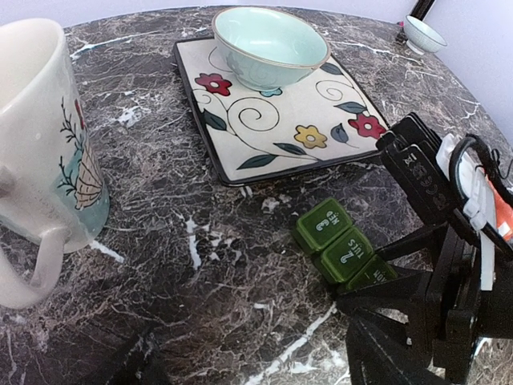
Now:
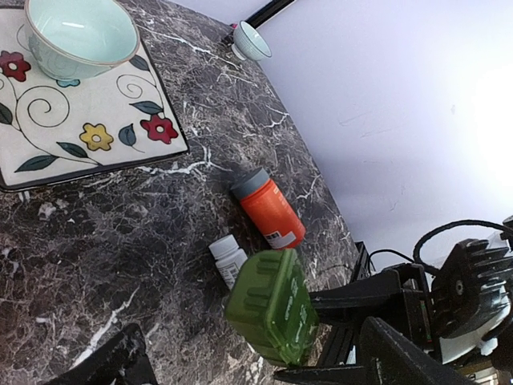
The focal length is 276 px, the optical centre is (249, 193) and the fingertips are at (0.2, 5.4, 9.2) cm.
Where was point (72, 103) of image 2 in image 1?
[280, 109]
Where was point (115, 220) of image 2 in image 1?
[337, 213]
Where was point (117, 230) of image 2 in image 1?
[340, 222]
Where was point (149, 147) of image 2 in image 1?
[362, 143]
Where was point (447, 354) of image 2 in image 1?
out of view
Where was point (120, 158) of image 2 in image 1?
[337, 153]
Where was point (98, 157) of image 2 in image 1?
[316, 154]
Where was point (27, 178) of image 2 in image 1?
[250, 174]
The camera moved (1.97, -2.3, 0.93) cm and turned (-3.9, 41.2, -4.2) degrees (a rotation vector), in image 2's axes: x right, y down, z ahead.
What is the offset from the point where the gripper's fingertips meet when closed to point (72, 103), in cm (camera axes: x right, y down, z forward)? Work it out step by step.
Same point in image 1: (280, 109)
Lens distortion: too large to triangulate
Depth ≈ 21.1 cm
Right of the camera ≈ -16.5 cm
Down from the camera ≈ -8.4 cm
From the fingertips = (right, down, depth) − fingertips = (-16.5, -8.4, 21.1) − (0.2, 5.4, 9.2) = (-16.7, -13.8, 11.9) cm
Between the fingers? no
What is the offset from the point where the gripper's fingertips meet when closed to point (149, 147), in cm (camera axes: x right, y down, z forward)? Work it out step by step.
Same point in image 1: (362, 143)
Lens distortion: small
Corrected for the turn = (362, 143) rotated by (3.9, -41.2, 4.2) degrees = (159, 125)
Disparity in y = 125 − 147 = -22 px
Pixels from centre = 125 − 193 = -68 px
Depth = (focal length × move down − pixels from centre × move ahead) / disparity = (276 × (-2.3) − (-68) × 0.93) / (-22) = (-634.8 − (-63.24)) / (-22) = -571.56 / (-22) = 26.0 cm
Right of the camera ≈ -10.0 cm
Down from the camera ≈ -4.6 cm
From the fingertips = (right, down, depth) − fingertips = (-10.0, -4.6, 26.0) − (0.2, 5.4, 9.2) = (-10.2, -10.0, 16.8) cm
Between the fingers? no
